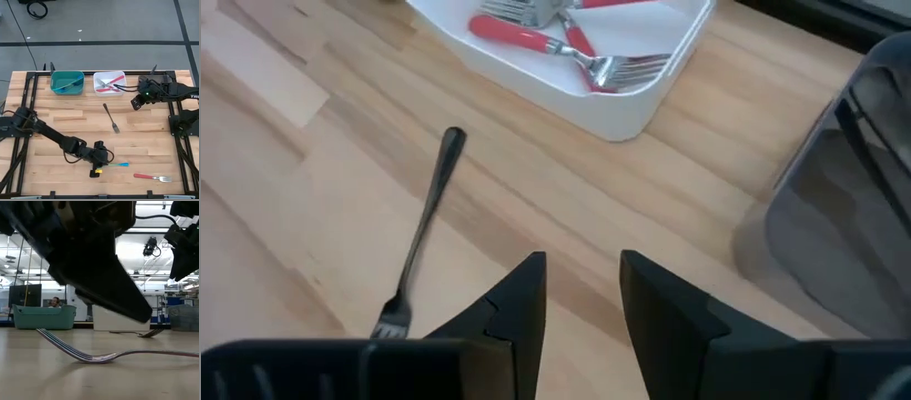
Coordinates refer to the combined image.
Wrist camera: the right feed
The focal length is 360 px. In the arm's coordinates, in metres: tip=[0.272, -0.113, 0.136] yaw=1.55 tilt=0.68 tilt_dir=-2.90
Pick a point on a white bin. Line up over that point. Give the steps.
White bin: pixel (628, 111)
Where the gripper would land: (612, 288)
Offset right in the image ≈ 0.017 m
Offset up in the image ≈ 0.101 m
Image right, in the arm's axes = (cos(yaw), sin(yaw)) = (cos(1.55), sin(1.55)) = (0.021, 1.000)
Image up, in the arm's axes = (-sin(yaw), cos(yaw)) = (-1.000, 0.021)
Move = offset right × image right + offset up × image up = 0.017 × (0.021, 1.000) + 0.101 × (-1.000, 0.021) = (-0.101, 0.019) m
Goal = tip + move = (0.272, -0.113) + (-0.101, 0.019) = (0.171, -0.094) m
Distance to move = √((-0.101)² + 0.019²) = 0.103 m
Lined up before moving (within 0.02 m)? 0.103 ≥ 0.02, so no
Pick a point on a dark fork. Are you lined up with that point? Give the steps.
Dark fork: pixel (423, 227)
Where the gripper would land: (612, 288)
Offset right in the image ≈ -0.143 m
Offset up in the image ≈ 0.047 m
Image right, in the arm's axes = (cos(yaw), sin(yaw)) = (cos(1.55), sin(1.55)) = (0.021, 1.000)
Image up, in the arm's axes = (-sin(yaw), cos(yaw)) = (-1.000, 0.021)
Move = offset right × image right + offset up × image up = -0.143 × (0.021, 1.000) + 0.047 × (-1.000, 0.021) = (-0.050, -0.142) m
Goal = tip + move = (0.272, -0.113) + (-0.050, -0.142) = (0.222, -0.255) m
Distance to move = √((-0.050)² + (-0.142)²) = 0.151 m
Lined up (within 0.02 m)? 0.151 ≥ 0.02, so no
